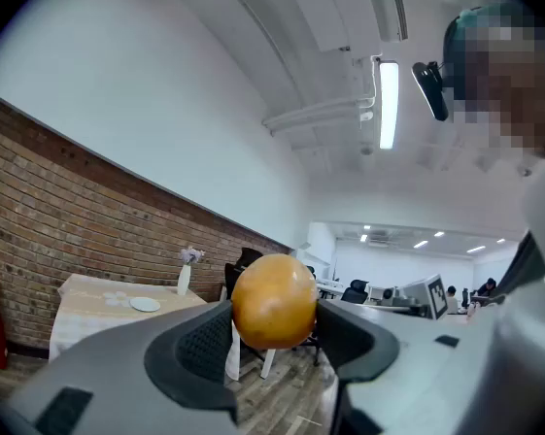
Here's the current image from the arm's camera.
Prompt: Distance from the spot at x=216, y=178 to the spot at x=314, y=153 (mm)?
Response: 2049 millimeters

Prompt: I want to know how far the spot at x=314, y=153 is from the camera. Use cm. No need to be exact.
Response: 263 centimeters

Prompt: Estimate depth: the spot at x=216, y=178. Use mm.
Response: 1288 millimeters

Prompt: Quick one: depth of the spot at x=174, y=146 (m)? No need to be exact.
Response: 0.93 meters

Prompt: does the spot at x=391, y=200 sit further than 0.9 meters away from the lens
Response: Yes

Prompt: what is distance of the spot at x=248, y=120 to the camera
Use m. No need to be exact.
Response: 1.58 meters

